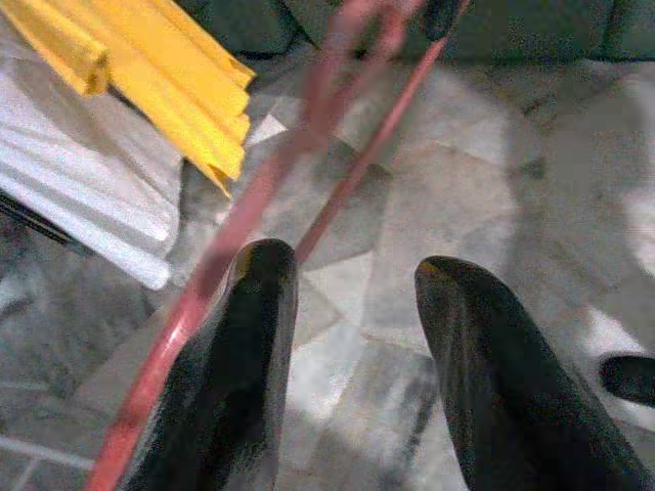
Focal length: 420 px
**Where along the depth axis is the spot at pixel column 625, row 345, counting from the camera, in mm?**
The depth is 651 mm.

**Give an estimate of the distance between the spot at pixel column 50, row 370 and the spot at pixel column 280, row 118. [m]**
It comes to 0.932 m.

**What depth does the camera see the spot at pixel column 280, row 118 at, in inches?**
The camera is 47.4 in from the spot at pixel column 280, row 118.

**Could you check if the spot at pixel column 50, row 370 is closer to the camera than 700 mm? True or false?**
False

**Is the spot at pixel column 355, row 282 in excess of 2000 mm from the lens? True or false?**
False

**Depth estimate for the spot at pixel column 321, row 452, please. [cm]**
The depth is 74.5 cm.

